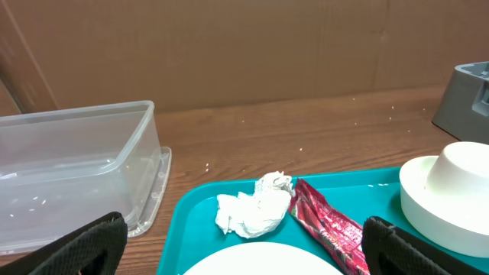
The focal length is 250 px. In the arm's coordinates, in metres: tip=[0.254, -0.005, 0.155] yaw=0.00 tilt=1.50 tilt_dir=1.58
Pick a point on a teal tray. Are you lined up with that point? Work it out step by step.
Teal tray: pixel (361, 192)
Spot straight below the gripper: below the picture
Gap right in the picture ≈ 0.141 m
Gap up in the picture ≈ 0.182 m
Picture right, in the arm's axes = (cos(yaw), sin(yaw)) = (cos(0.00), sin(0.00)) = (1.000, 0.000)
Picture up, in the arm's axes = (-sin(yaw), cos(yaw)) = (0.000, 1.000)
Move = gap right * picture right + gap up * picture up = 0.141 * (1.000, 0.000) + 0.182 * (0.000, 1.000) = (0.141, 0.182) m
Target = tip + move = (0.254, -0.005) + (0.141, 0.182) = (0.395, 0.177) m
Length of the move = sqrt(0.141^2 + 0.182^2) = 0.230 m
Lined up (within 0.02 m)? 0.230 >= 0.02, so no
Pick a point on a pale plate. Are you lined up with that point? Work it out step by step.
Pale plate: pixel (252, 258)
Spot straight below the gripper: below the picture
Gap right in the picture ≈ -0.004 m
Gap up in the picture ≈ 0.084 m
Picture right, in the arm's axes = (cos(yaw), sin(yaw)) = (cos(0.00), sin(0.00)) = (1.000, 0.000)
Picture up, in the arm's axes = (-sin(yaw), cos(yaw)) = (0.000, 1.000)
Move = gap right * picture right + gap up * picture up = -0.004 * (1.000, 0.000) + 0.084 * (0.000, 1.000) = (-0.004, 0.084) m
Target = tip + move = (0.254, -0.005) + (-0.004, 0.084) = (0.250, 0.079) m
Length of the move = sqrt((-0.004)^2 + 0.084^2) = 0.084 m
Lined up (within 0.02 m)? 0.084 >= 0.02, so no
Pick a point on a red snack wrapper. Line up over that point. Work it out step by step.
Red snack wrapper: pixel (331, 228)
Spot straight below the gripper: below the picture
Gap right in the picture ≈ 0.080 m
Gap up in the picture ≈ 0.112 m
Picture right, in the arm's axes = (cos(yaw), sin(yaw)) = (cos(0.00), sin(0.00)) = (1.000, 0.000)
Picture up, in the arm's axes = (-sin(yaw), cos(yaw)) = (0.000, 1.000)
Move = gap right * picture right + gap up * picture up = 0.080 * (1.000, 0.000) + 0.112 * (0.000, 1.000) = (0.080, 0.112) m
Target = tip + move = (0.254, -0.005) + (0.080, 0.112) = (0.334, 0.107) m
Length of the move = sqrt(0.080^2 + 0.112^2) = 0.138 m
Lined up before moving (within 0.02 m)? 0.138 >= 0.02, so no
